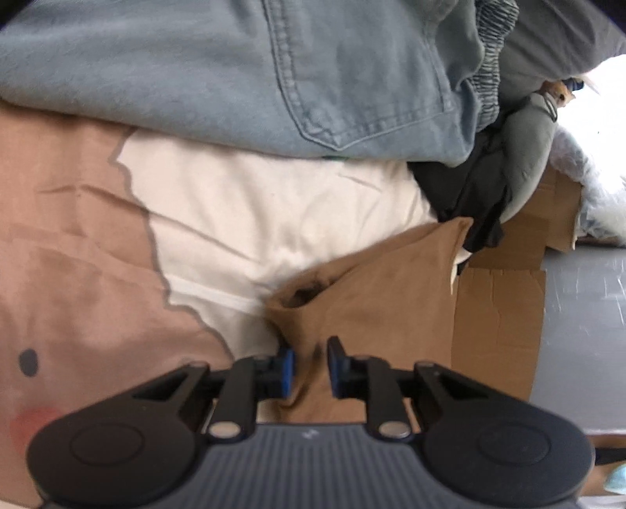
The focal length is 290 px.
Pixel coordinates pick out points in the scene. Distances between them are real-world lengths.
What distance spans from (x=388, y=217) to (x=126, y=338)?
0.223m

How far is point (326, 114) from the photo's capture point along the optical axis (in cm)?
15.5

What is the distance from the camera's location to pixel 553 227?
45.3 centimetres

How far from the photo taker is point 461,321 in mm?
589

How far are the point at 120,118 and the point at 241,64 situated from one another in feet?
0.210

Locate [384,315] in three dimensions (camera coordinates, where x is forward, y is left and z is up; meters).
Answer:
(0.230, -0.062, -0.030)

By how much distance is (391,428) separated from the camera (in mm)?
61

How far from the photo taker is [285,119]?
0.460 ft

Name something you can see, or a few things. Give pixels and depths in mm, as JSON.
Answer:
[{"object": "white printed bedsheet", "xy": [274, 219], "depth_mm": 151}, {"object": "soft brown folded cloth", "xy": [375, 297], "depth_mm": 214}]

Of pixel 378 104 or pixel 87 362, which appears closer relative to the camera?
pixel 87 362

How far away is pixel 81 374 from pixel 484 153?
0.445 meters

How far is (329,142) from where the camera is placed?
0.531ft

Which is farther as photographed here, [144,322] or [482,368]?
[482,368]

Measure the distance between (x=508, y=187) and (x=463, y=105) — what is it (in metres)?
0.189

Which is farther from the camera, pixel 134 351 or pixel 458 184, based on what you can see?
pixel 458 184

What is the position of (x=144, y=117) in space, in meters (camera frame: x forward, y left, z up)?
(0.090, 0.066, 0.064)

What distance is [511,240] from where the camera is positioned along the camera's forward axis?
0.530 meters

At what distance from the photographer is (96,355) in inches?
3.54
